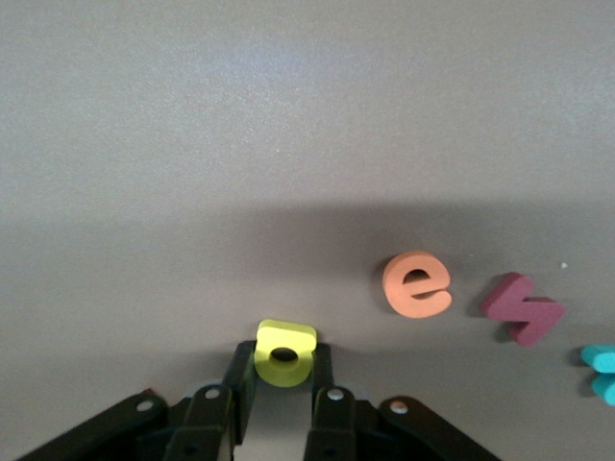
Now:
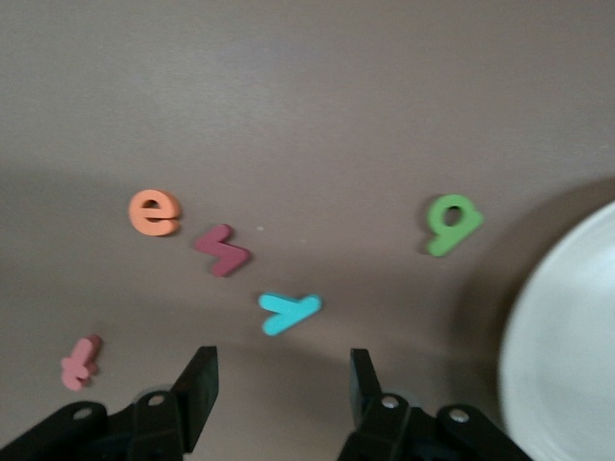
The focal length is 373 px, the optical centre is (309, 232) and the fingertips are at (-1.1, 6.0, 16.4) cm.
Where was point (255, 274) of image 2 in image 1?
[565, 326]
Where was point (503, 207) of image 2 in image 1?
out of view
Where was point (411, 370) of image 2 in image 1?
out of view
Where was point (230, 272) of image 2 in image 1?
[542, 335]
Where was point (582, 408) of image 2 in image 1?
out of view
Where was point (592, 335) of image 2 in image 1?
out of view
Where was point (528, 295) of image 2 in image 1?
out of view
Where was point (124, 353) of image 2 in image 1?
out of view
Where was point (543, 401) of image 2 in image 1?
out of view
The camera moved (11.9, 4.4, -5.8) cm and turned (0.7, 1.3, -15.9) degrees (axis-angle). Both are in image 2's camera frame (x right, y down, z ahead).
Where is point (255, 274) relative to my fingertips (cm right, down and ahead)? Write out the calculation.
Match in image 1: (565, 326)
Lens distortion: small
Without the rotation = (565, 326) rotated by (-0.7, -1.3, 15.9) degrees = (518, 394)
Shift in x = 518 - 255 = 263 px
Pixels from centre = 518 - 309 = 209 px
Depth = (focal length · move right - pixels from centre · move ahead) / shift = (373 · 11.9 - 209 · (-5.8)) / 263 = (4438.7 - (-1212.2)) / 263 = 5650.9 / 263 = 21.5 cm
Right of the camera = (x - centre x) · depth / focal length = (255 - 309) · 21.5 / 373 = -3.1 cm
Down from the camera = (y - centre y) · depth / focal length = (274 - 232) · 21.5 / 373 = 2.4 cm
Offset = (right, down, depth) - fingertips = (-3.1, 2.4, 21.5) - (-1.1, 6.0, 16.4) = (-2.0, -3.6, 5.1) cm
Is that point where the fingertips would close? no
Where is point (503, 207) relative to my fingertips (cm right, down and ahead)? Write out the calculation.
Match in image 1: out of view, so can't triangulate
Depth ≈ 20.0 cm
Right of the camera = (x - centre x) · depth / focal length = (503 - 309) · 20.0 / 373 = 10.4 cm
Down from the camera = (y - centre y) · depth / focal length = (207 - 232) · 20.0 / 373 = -1.3 cm
Offset = (right, down, depth) - fingertips = (10.4, -1.3, 20.0) - (-1.1, 6.0, 16.4) = (11.5, -7.3, 3.6) cm
Is that point where the fingertips would close? no
